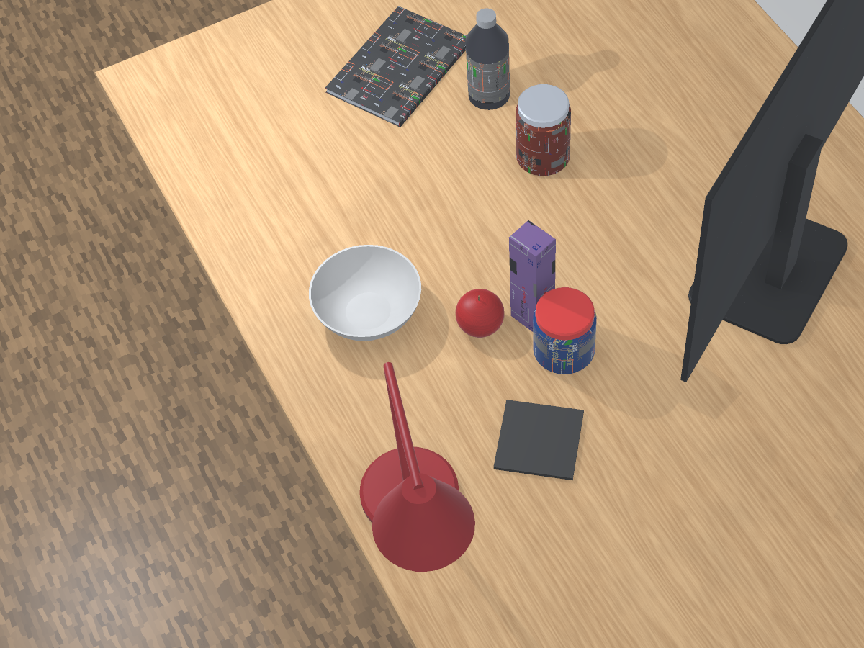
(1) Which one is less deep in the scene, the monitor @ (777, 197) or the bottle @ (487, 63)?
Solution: The monitor, by the look of it.
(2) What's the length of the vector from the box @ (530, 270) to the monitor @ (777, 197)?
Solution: approx 0.34 m
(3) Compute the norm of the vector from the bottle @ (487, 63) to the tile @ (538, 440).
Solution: I'd say 0.62 m.
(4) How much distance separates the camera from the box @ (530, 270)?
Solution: The box @ (530, 270) sits about 2.19 m away.
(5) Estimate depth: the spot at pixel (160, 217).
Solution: Roughly 3.63 m from the viewpoint.
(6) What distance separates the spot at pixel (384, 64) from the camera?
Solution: 2.60 m, roughly.
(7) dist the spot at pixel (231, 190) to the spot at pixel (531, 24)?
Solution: I get 0.58 m.
